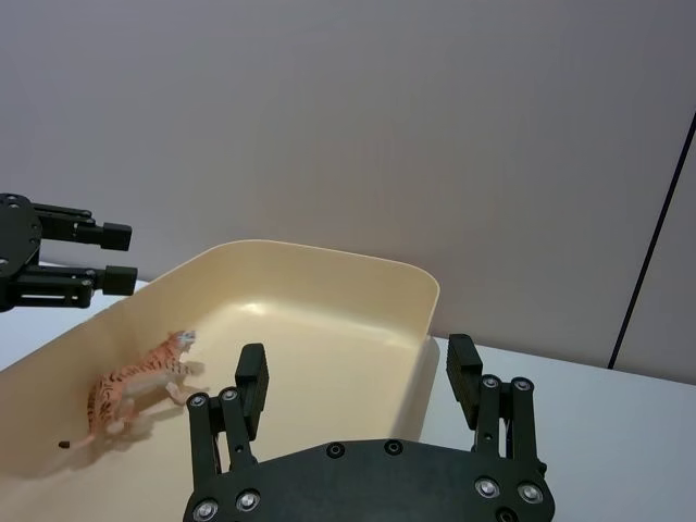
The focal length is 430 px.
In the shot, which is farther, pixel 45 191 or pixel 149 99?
pixel 45 191

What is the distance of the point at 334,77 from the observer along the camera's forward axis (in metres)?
0.374

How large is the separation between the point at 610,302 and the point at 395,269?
19.9cm

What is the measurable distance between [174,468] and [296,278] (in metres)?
0.220

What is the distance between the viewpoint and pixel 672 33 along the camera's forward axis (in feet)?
0.962

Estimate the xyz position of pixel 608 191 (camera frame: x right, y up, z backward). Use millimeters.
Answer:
(215, 57, -350)

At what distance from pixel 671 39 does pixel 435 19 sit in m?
0.164

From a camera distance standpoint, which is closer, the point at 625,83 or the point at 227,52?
the point at 625,83

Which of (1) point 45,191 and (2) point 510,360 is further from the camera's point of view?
(1) point 45,191

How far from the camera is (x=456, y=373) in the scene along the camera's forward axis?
6.53 inches

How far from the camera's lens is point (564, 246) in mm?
380

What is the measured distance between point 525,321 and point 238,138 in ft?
1.118

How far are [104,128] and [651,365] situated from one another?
2.026 ft

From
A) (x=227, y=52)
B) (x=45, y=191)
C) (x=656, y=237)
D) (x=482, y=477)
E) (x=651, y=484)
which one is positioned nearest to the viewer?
(x=482, y=477)

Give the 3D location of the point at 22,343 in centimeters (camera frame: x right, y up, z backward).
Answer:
(-34.3, -8.7, -44.9)

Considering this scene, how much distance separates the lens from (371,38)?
1.151 ft

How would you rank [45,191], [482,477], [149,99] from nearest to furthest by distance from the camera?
1. [482,477]
2. [149,99]
3. [45,191]

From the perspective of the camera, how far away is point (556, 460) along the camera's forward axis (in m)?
0.320

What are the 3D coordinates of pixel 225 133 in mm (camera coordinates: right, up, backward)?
(-123, 130, -433)

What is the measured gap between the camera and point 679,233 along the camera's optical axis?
0.347 metres

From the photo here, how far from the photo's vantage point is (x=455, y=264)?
42.1cm

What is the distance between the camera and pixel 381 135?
1.264 feet

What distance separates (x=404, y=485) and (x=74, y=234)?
29.2 centimetres
